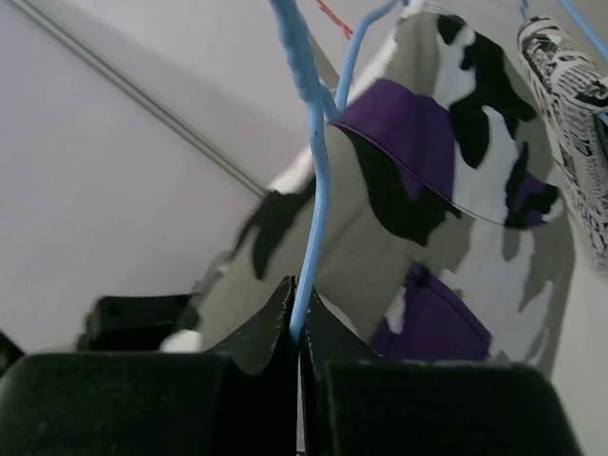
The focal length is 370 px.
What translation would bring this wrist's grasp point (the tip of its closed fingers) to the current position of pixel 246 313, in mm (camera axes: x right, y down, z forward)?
(-21, 15, 10)

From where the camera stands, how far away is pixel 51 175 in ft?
2.52

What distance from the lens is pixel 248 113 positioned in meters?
0.86

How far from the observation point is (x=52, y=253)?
758mm

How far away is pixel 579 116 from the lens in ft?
0.94

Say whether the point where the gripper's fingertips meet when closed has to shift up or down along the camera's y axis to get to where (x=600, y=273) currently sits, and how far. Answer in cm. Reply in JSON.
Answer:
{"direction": "down", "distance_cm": 3.3}

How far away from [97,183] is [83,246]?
0.14 meters

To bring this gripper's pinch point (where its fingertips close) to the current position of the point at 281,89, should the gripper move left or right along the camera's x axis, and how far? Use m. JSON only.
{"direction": "left", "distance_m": 0.042}

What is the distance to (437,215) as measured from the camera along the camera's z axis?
204 mm

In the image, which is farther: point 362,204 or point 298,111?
point 298,111

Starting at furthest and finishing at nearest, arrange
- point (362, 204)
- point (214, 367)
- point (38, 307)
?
point (38, 307) → point (362, 204) → point (214, 367)

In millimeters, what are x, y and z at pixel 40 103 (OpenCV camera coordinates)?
(-549, -267, 767)

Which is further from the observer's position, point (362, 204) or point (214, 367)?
point (362, 204)

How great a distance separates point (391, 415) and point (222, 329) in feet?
0.45

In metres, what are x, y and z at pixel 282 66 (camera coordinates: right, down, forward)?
(-0.041, -0.314, 0.709)

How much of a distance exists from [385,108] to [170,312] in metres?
0.15

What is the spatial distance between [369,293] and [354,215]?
37 millimetres

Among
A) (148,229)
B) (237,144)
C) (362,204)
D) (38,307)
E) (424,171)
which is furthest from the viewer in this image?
(237,144)

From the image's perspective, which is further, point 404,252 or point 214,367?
point 404,252

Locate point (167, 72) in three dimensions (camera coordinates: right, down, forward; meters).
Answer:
(-0.303, -0.352, 0.821)

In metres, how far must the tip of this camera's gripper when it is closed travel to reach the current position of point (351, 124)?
0.09

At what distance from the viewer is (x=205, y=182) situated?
1023 millimetres

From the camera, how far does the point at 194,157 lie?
3.302 feet

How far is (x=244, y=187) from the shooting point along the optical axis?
1115mm

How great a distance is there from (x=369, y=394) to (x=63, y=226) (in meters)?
0.90

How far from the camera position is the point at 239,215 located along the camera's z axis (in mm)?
1092

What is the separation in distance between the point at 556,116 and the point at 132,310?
35.1cm
